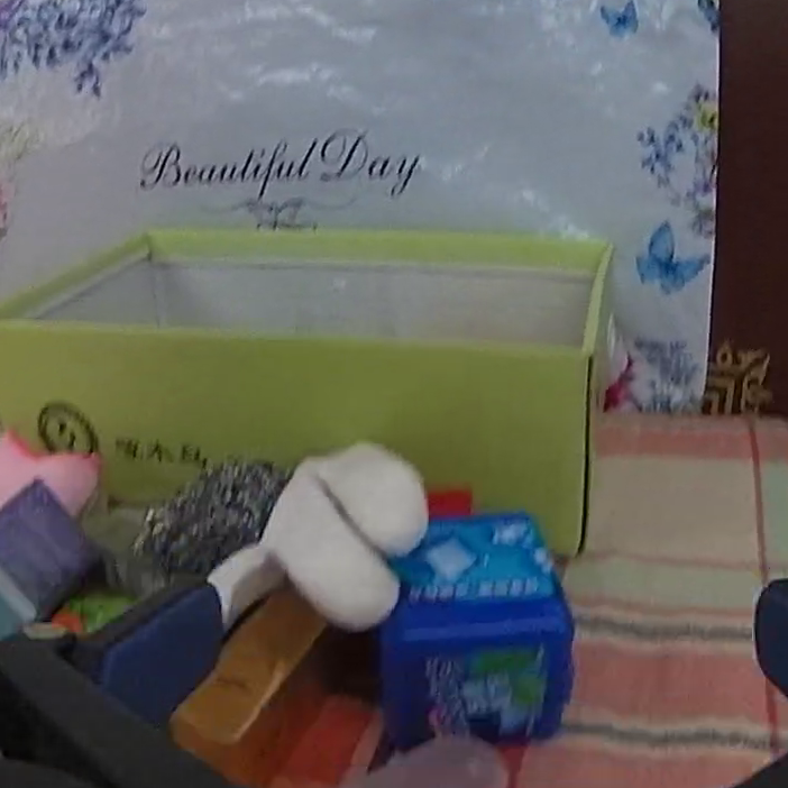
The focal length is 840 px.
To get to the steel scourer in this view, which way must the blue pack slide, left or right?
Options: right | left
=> left
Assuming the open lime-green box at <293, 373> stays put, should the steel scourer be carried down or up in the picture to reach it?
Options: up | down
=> up
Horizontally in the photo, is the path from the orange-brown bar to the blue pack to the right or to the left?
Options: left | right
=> right
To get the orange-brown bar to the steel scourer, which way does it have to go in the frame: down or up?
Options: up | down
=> up
